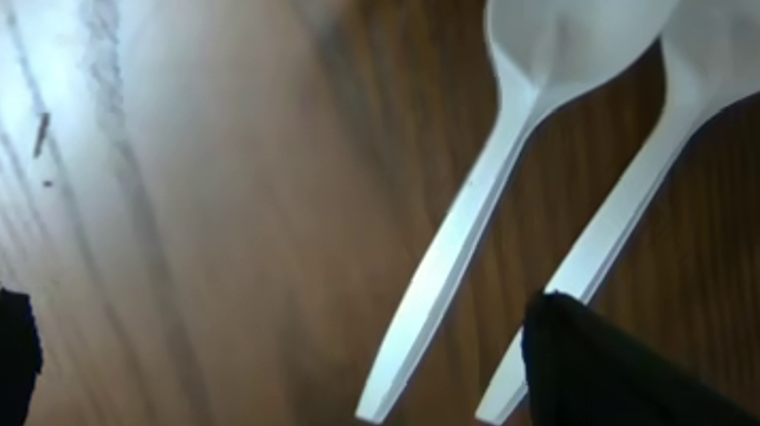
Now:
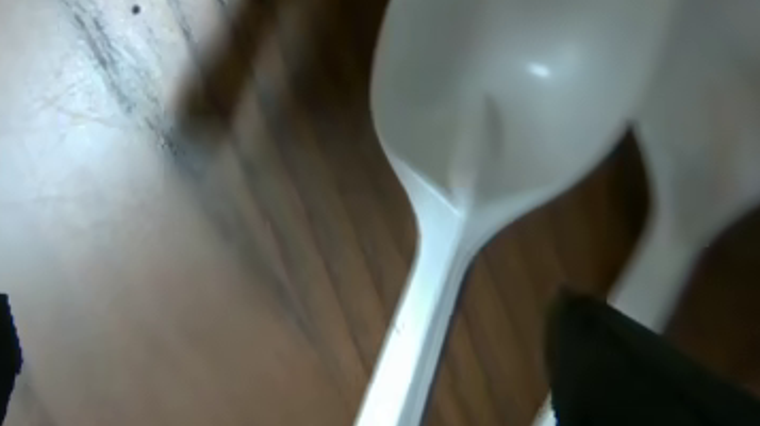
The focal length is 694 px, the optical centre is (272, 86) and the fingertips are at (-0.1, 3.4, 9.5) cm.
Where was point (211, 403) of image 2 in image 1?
[304, 246]
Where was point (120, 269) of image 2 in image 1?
[254, 128]
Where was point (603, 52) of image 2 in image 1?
out of view
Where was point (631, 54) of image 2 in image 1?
out of view
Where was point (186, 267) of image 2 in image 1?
[309, 133]
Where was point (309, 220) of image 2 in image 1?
[415, 99]
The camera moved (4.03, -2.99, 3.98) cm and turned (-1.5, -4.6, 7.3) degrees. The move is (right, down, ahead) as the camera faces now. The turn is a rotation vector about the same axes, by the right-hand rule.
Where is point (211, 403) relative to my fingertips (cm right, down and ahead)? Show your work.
Match in image 1: (304, 246)
Lens distortion: small
Corrected for the turn = (304, 246) rotated by (1.5, 4.6, -7.3) degrees = (379, 219)
Shift in y = 219 - 403 = -184 px
Pixels from centre = 219 - 86 = 133 px
Depth = (focal length * move down - pixels from centre * move ahead) / shift = (694 * (-2.99) - 133 * 3.98) / (-184) = (-2075.06 - 529.34) / (-184) = -2604.4 / (-184) = 14.2 cm
Right of the camera = (x - centre x) * depth / focal length = (211 - 272) * 14.2 / 694 = -1.2 cm
Down from the camera = (y - centre y) * depth / focal length = (403 - 86) * 14.2 / 694 = 6.5 cm
Offset = (right, down, depth) - fingertips = (-1.2, 6.5, 14.2) - (-0.1, 3.4, 9.5) = (-1.1, 3.1, 4.7) cm
Between the fingers? no
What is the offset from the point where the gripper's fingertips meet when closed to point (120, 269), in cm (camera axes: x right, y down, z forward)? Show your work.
Match in image 1: (254, 128)
Lens distortion: small
Corrected for the turn = (254, 128) rotated by (1.5, 4.6, -7.3) degrees = (314, 108)
Shift in x = 314 - 120 = 194 px
Pixels from centre = 314 - 272 = 42 px
Depth = (focal length * move right - pixels from centre * move ahead) / shift = (694 * 4.03 - 42 * 3.98) / 194 = (2796.82 - 167.16) / 194 = 2629.66 / 194 = 13.6 cm
Right of the camera = (x - centre x) * depth / focal length = (120 - 272) * 13.6 / 694 = -3.0 cm
Down from the camera = (y - centre y) * depth / focal length = (269 - 86) * 13.6 / 694 = 3.6 cm
Offset = (right, down, depth) - fingertips = (-3.0, 3.6, 13.6) - (-0.1, 3.4, 9.5) = (-2.9, 0.2, 4.1) cm
Between the fingers? no
